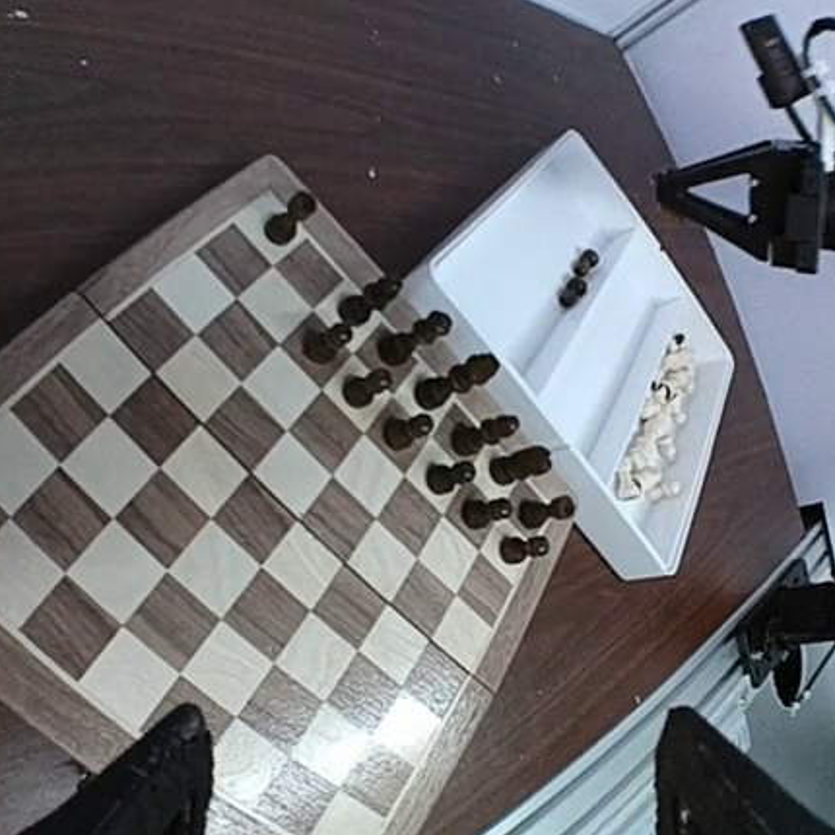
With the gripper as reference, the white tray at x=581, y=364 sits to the right.
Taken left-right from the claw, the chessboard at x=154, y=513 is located 12 centimeters left.
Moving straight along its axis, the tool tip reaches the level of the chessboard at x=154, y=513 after 15 centimeters.
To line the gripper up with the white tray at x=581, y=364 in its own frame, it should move 11 centimeters right and 8 centimeters down.
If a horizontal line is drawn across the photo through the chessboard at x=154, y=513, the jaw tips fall below it.
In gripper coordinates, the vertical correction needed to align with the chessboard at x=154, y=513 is 6 centimeters down.
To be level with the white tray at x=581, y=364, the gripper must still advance 40 centimeters.
